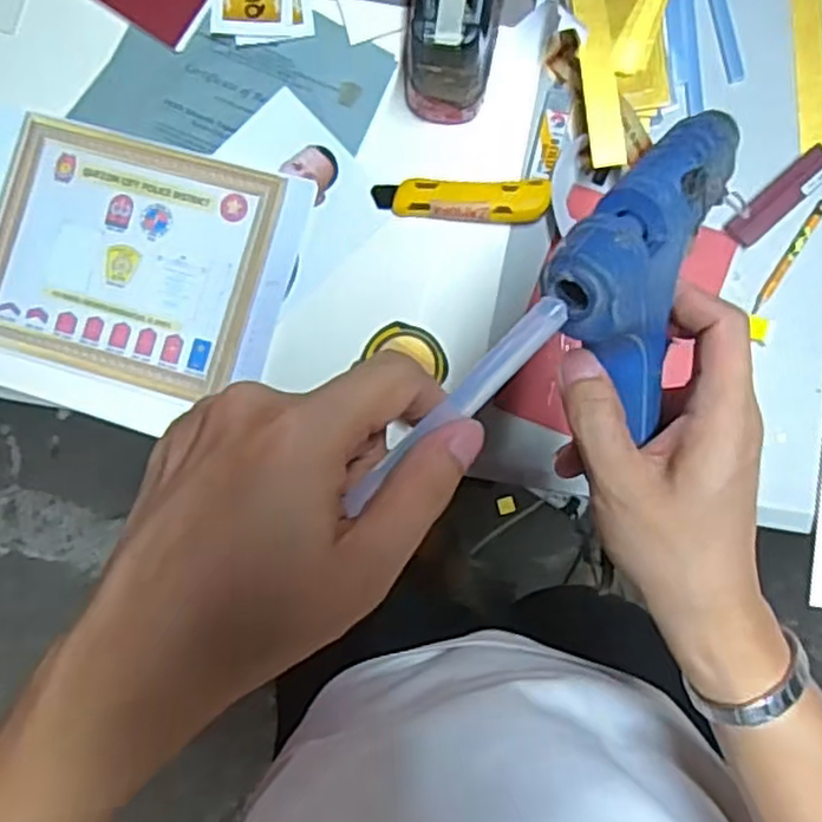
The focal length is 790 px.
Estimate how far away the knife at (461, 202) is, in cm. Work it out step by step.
Opposite edges: (373, 201), (551, 201)
Actual size across the view ≈ 14.5 cm
Apparent size = 551 − 373 = 178 px
Depth = focal length × actual size ÷ apparent size = 790 × 14.5 ÷ 178 = 64.4 cm
